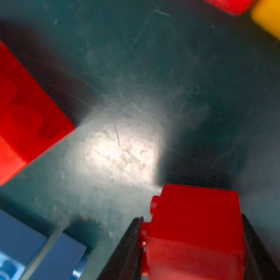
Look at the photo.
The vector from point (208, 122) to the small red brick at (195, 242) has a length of five centimetres.
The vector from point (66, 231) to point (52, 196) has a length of three centimetres.
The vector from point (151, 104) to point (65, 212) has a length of nine centimetres.
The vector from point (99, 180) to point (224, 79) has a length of nine centimetres.
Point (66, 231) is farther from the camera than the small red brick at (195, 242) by eight centimetres.
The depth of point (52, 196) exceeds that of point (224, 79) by six centimetres.
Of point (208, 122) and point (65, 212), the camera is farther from point (65, 212).
